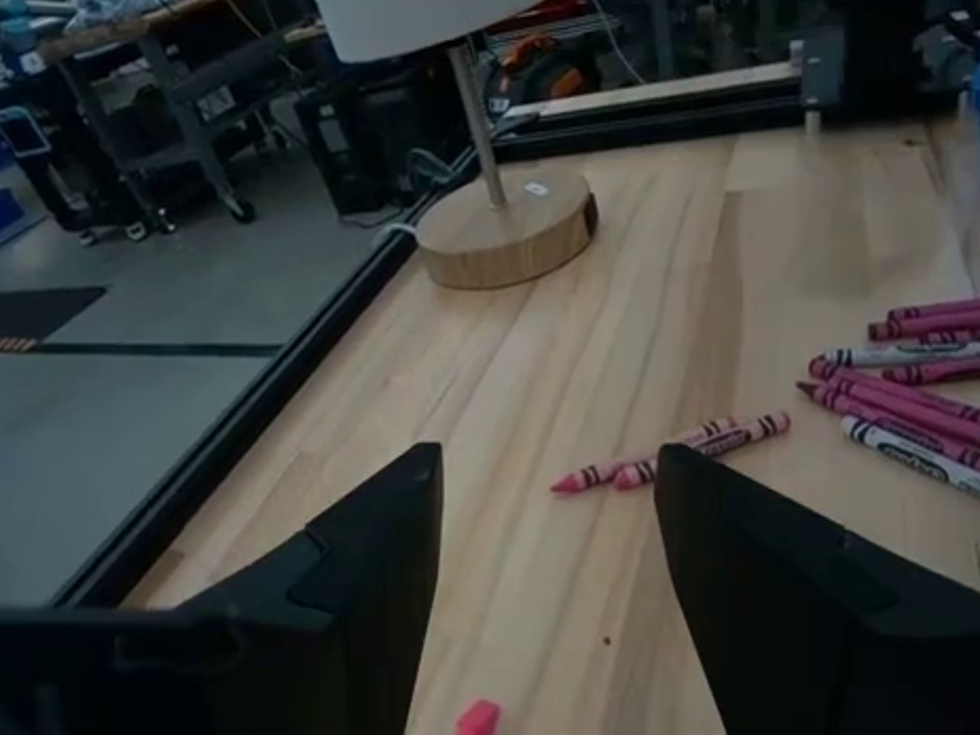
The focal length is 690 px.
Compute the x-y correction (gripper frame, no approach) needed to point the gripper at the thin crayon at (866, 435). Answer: The gripper should go 15.0 cm right and 7.5 cm down.
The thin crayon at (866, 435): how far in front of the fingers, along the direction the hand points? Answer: The thin crayon at (866, 435): 16.8 cm.
